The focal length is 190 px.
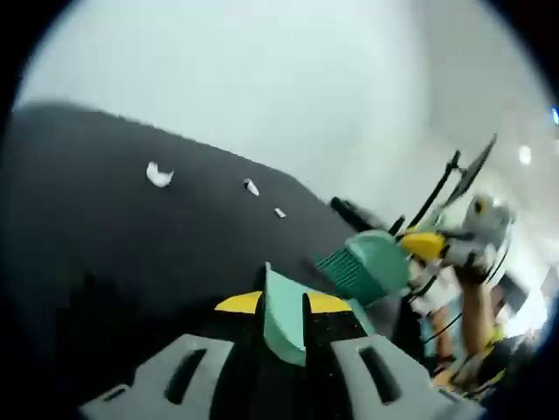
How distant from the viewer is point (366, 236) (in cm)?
21.6

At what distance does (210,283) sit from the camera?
0.156 meters

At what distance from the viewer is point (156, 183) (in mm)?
222

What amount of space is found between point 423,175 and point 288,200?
81.42 inches

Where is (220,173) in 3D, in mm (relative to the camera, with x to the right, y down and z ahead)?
(-143, -84, 402)

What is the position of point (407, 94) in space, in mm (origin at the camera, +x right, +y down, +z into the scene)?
(956, -887, 970)

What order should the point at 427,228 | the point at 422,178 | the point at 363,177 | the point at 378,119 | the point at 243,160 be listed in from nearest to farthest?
the point at 427,228 < the point at 243,160 < the point at 378,119 < the point at 363,177 < the point at 422,178

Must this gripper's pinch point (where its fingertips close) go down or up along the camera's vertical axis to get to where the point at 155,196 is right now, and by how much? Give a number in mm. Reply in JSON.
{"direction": "up", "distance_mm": 69}

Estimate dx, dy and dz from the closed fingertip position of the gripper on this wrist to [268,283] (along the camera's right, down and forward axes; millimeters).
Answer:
(-14, 33, 74)

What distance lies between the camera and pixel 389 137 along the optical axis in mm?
1196

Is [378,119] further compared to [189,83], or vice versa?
[378,119]

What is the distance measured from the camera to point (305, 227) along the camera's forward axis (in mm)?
416

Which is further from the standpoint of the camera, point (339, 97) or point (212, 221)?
point (339, 97)

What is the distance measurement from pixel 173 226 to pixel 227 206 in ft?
0.398

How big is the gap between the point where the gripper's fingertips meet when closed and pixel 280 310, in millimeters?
69

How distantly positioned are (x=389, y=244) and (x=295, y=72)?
25.14 inches

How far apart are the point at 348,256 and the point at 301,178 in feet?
2.455

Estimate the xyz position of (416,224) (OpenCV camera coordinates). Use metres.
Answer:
(0.685, 0.071, 0.771)

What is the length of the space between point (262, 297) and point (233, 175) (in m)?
0.378

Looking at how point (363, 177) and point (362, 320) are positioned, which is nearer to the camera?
point (362, 320)

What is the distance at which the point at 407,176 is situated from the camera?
1838 mm

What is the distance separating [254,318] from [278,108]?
0.680 meters

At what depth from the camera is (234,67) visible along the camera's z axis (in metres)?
0.418

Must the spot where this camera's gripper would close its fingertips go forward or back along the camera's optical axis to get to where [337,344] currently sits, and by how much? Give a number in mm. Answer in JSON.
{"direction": "back", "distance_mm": 70}

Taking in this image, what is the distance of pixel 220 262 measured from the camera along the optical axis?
189mm

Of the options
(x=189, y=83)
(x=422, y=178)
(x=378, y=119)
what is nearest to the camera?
(x=189, y=83)

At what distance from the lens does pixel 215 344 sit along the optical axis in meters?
0.054
